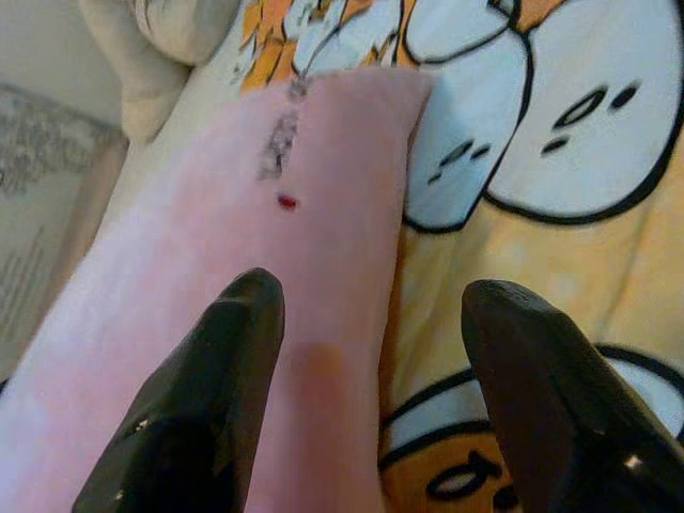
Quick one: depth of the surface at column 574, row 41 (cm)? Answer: It's roughly 20.9 cm from the lens.
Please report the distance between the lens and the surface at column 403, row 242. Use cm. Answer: Somewhere near 25.4 cm.
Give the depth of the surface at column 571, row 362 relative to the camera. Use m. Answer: About 0.066 m from the camera.
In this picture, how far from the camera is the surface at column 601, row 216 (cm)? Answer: Somewhere near 16.6 cm.
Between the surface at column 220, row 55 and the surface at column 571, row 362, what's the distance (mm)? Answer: I'd say 958 mm.
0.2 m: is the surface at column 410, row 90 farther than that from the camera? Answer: yes
